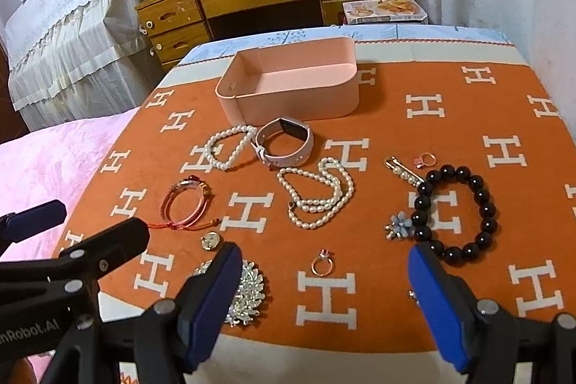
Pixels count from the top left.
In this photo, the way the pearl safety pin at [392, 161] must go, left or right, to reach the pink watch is left.
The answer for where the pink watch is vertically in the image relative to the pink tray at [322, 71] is down.
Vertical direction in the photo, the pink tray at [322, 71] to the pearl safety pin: down.
